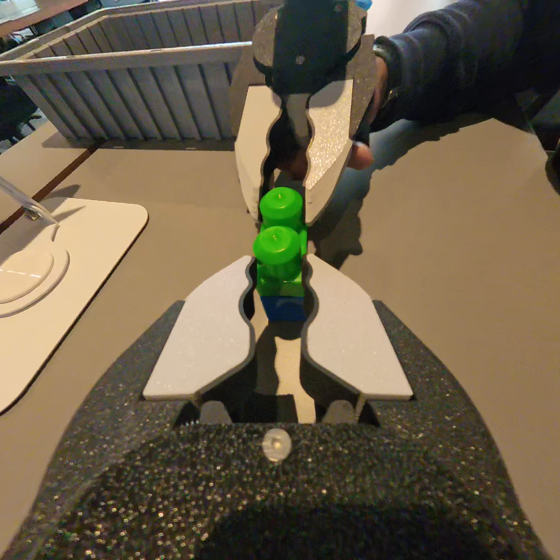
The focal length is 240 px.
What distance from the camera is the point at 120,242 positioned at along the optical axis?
0.828 feet

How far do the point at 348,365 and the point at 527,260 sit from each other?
0.221 meters

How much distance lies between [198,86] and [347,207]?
0.238 meters

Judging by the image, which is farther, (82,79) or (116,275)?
(82,79)

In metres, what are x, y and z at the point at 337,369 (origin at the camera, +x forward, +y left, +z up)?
(0.071, -0.017, -0.026)

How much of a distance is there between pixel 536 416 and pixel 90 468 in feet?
0.697

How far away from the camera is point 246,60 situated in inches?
6.80

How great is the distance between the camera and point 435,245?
0.213 m

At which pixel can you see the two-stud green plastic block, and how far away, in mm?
[280,257], 127 mm

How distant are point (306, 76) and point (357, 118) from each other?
0.163 ft

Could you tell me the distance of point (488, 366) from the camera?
158mm

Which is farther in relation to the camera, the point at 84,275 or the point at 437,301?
the point at 84,275

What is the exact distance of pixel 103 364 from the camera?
0.186 m

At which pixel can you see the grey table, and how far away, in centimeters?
[429,273], 19.9 centimeters

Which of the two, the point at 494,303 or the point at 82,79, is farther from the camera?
the point at 82,79

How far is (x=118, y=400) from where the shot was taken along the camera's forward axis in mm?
61

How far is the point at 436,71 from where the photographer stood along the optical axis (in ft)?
0.818

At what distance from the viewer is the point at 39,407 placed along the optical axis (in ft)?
0.567

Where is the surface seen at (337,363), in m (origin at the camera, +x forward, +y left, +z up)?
(0.073, -0.017, -0.025)
